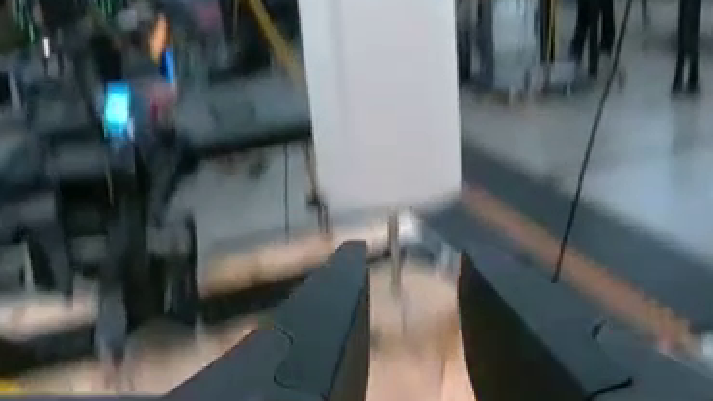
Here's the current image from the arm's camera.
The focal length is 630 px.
> Which one's nearer, the surface at [669, 114] or the surface at [421, 124]?
The surface at [421, 124].
> Depth check: is the surface at [604, 2] in front of the surface at [561, 191] from the camera's point of view?
No.
> Range to the surface at [575, 361]? Give it in cm.
6.7 cm.
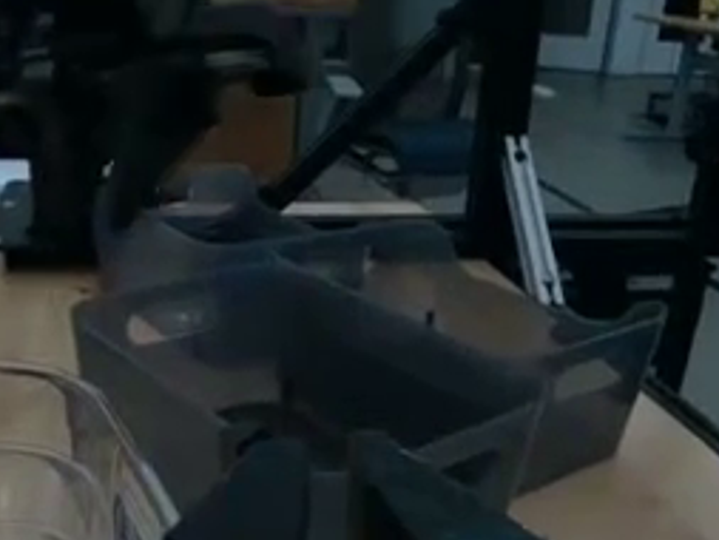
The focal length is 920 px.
> Which one's nearer, the surface at [214, 100] or the surface at [44, 189]?
The surface at [214, 100].
> Depth check: is the surface at [140, 9] in front of the surface at [291, 504] from the camera's point of view?
No.
> Range to the surface at [501, 507]? Give it in cm.
41.4 cm.
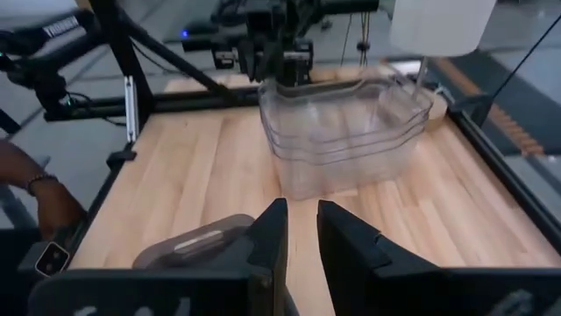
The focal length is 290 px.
> Which one's nearer, the surface at [344, 161] or the surface at [29, 52]?
The surface at [344, 161].
> Depth check: is the surface at [342, 48] in front of the surface at [387, 215] from the camera's point of view?
No.
> Range to the surface at [15, 32]? Give it in cm.
62.5 cm.
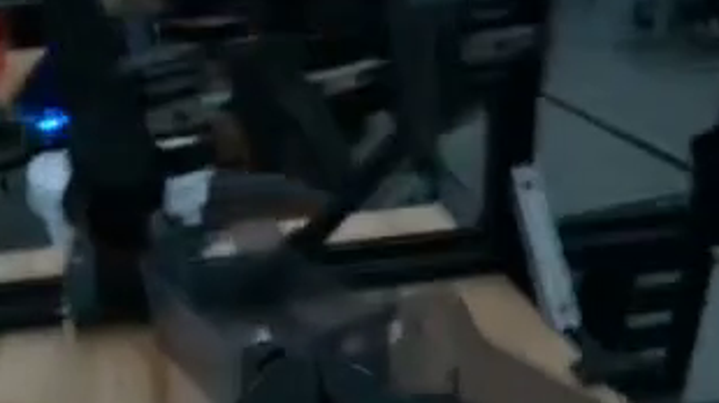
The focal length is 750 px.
> Which one's nearer, the surface at [476, 79] or the surface at [618, 332]?
The surface at [476, 79].
> Depth check: is the surface at [476, 339] in front of the surface at [683, 211] from the camera's point of view?
Yes.
> Range to the surface at [80, 135]? Give it in cm.
58.8 cm.
